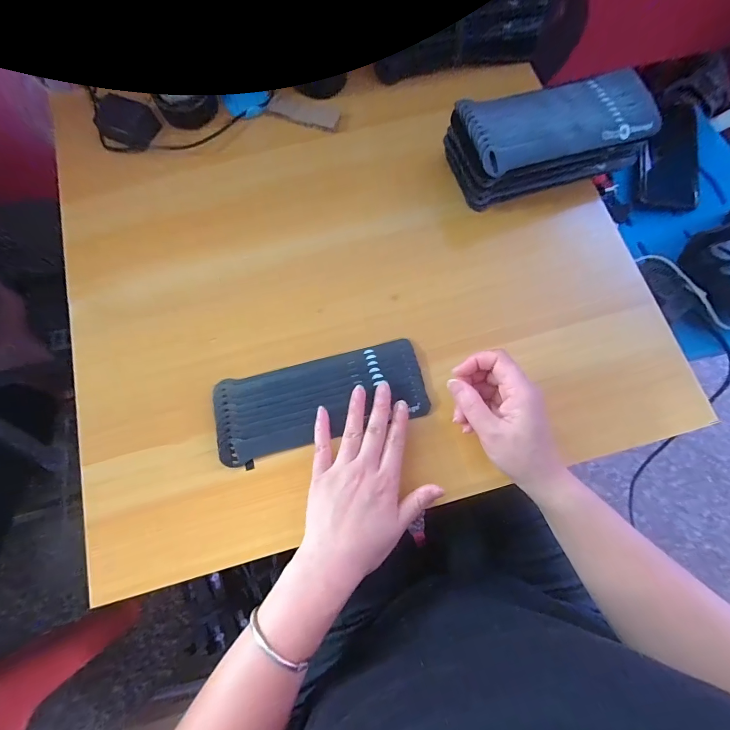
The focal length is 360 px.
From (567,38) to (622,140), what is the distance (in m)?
0.470

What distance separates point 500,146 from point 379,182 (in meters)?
0.166

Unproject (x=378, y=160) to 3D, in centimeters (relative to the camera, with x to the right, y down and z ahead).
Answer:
(1.8, -26.6, 48.0)

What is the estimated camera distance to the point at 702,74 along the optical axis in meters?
1.010

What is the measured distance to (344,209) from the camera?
48.2 cm

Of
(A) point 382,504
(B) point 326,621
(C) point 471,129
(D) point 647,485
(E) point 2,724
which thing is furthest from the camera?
(D) point 647,485

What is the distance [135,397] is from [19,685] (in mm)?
499

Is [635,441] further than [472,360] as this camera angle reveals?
Yes

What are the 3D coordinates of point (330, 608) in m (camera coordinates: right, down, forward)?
(-0.025, 0.174, 0.256)

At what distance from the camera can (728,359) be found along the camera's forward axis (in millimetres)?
452

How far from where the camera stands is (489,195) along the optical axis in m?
0.397

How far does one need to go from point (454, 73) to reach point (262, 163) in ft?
0.953

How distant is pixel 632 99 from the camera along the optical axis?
16.11 inches

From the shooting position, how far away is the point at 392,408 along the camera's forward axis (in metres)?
0.342

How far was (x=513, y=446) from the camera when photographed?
0.943 ft

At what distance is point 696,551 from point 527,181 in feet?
3.086

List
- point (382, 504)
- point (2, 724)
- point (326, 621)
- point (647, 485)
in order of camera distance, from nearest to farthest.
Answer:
point (326, 621) → point (382, 504) → point (2, 724) → point (647, 485)

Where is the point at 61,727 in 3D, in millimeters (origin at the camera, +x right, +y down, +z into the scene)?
(-585, 700, 698)

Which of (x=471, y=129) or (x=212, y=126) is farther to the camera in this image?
(x=212, y=126)

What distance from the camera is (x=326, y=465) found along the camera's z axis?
1.045 ft

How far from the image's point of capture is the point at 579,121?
0.397 m

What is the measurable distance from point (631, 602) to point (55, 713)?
3.362ft

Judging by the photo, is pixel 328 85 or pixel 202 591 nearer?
pixel 328 85
